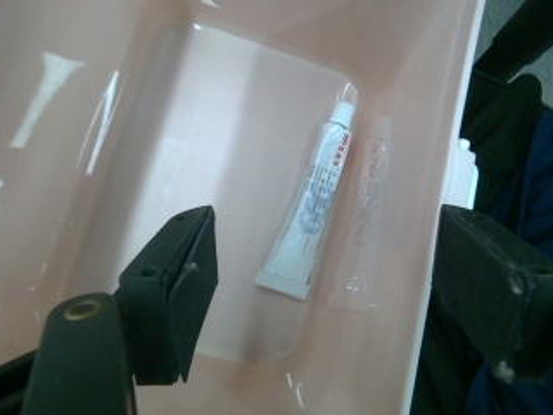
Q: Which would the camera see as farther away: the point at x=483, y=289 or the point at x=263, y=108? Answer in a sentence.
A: The point at x=263, y=108 is farther.
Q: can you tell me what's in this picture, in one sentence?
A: a small white tube with red lettering lies in a shiny pale pink plastic bin, with dark gripper fingers on either side.
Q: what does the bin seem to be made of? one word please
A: plastic
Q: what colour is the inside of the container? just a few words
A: pale pink
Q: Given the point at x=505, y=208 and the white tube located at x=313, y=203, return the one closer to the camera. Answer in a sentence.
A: It's the white tube located at x=313, y=203.
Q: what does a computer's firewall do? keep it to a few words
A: filters network traffic
